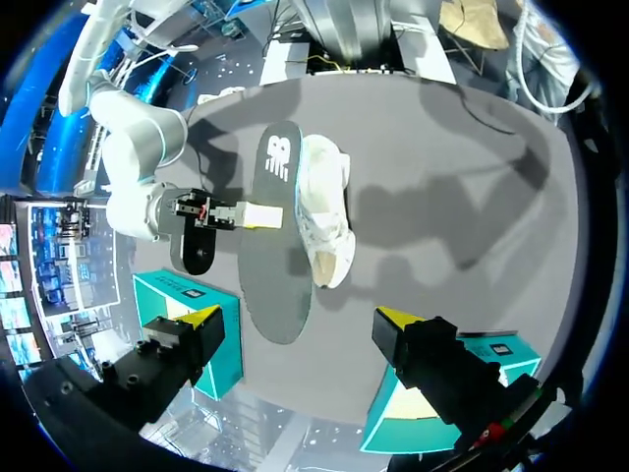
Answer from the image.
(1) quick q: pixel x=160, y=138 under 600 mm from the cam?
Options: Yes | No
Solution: Yes
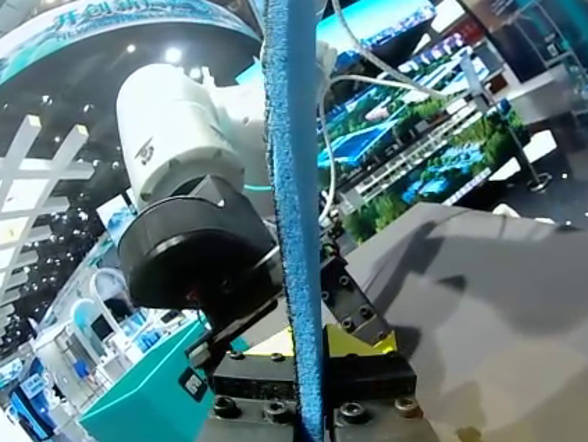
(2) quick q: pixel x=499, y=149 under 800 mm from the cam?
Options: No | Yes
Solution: No
